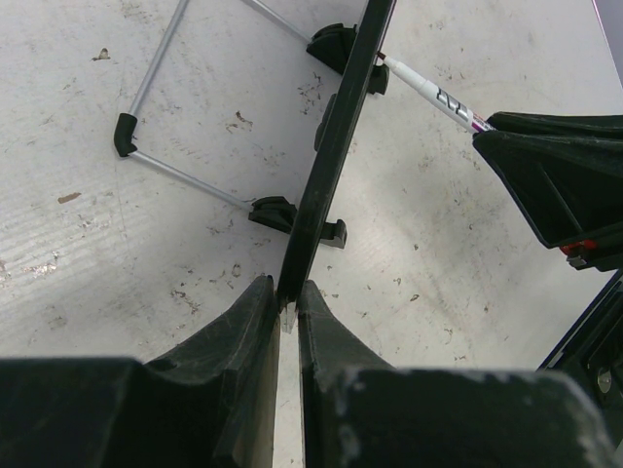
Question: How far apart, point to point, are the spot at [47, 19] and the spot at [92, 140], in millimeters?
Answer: about 75 mm

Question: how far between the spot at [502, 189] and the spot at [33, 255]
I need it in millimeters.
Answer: about 424 mm

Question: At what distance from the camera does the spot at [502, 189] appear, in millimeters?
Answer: about 450 mm

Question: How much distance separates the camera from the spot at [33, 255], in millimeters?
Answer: about 229 mm

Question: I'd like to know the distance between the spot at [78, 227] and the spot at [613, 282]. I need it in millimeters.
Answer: about 613 mm

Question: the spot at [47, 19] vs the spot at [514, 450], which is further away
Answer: the spot at [47, 19]

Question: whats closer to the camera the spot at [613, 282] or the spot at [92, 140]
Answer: the spot at [92, 140]

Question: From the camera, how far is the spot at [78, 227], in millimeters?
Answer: about 242 mm

